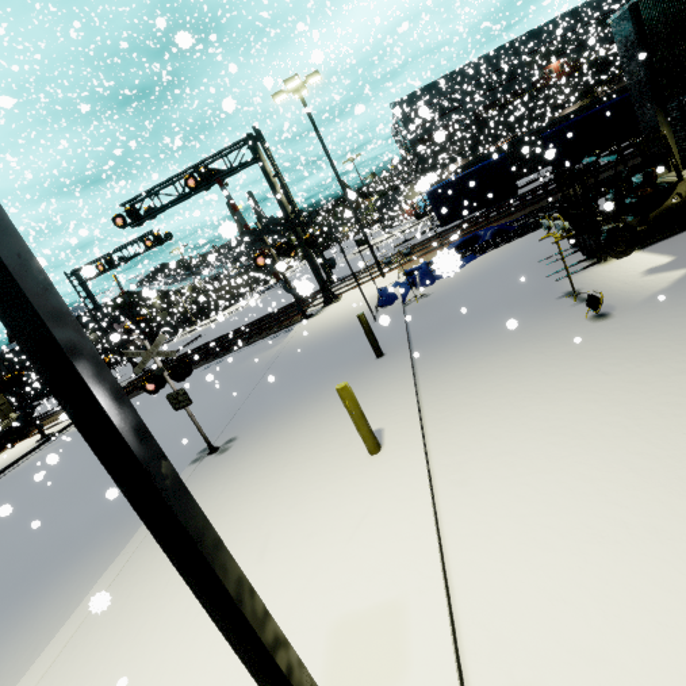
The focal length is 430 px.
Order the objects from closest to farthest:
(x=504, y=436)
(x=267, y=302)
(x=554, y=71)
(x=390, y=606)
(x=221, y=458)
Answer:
1. (x=390, y=606)
2. (x=504, y=436)
3. (x=221, y=458)
4. (x=267, y=302)
5. (x=554, y=71)

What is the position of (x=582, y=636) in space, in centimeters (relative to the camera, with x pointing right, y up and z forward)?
(171, -209, 303)

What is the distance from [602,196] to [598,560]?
1695 cm

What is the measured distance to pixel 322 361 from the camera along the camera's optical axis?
12595mm

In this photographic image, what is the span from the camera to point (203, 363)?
82.3ft

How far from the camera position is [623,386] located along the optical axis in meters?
5.31

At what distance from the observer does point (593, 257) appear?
1009cm

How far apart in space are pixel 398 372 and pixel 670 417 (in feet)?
16.8

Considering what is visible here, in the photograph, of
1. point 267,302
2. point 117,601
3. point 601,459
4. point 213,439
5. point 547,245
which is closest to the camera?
point 601,459

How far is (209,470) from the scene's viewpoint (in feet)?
29.5

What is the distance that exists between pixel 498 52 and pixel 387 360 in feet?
198

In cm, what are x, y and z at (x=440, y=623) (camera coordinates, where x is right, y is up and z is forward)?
(79, -225, 350)

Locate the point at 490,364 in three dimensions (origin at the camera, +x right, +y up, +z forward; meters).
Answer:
(2.67, -0.39, 7.66)

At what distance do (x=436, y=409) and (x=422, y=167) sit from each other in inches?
2269

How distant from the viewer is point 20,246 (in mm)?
1967

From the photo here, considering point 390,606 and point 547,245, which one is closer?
point 390,606

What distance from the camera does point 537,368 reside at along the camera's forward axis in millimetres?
6726

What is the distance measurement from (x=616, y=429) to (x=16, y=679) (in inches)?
325

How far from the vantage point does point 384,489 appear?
5.51 meters

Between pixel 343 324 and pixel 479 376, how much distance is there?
9.19 metres

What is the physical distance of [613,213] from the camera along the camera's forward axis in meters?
9.27

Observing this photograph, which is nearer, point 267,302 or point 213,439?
point 213,439

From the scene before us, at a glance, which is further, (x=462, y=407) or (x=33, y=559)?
(x=33, y=559)
